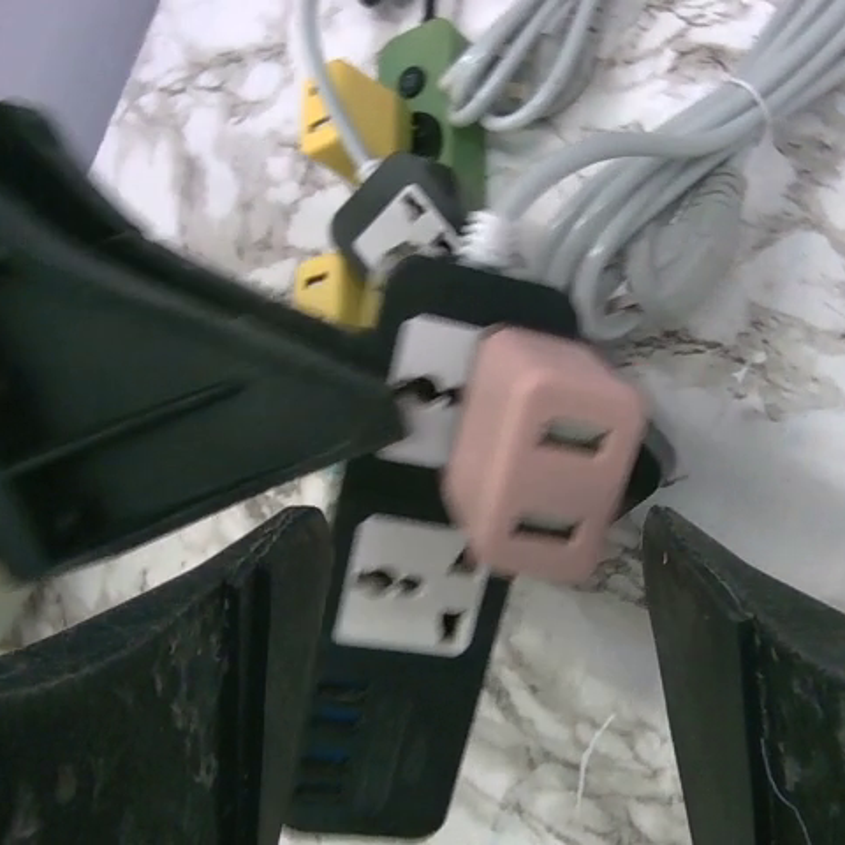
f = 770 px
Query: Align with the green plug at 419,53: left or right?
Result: Left, judging by the image.
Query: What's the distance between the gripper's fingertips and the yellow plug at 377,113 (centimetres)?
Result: About 24 cm from the yellow plug at 377,113.
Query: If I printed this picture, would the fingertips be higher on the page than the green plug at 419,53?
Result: No.
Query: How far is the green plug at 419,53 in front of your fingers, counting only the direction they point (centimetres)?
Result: 29 cm ahead.
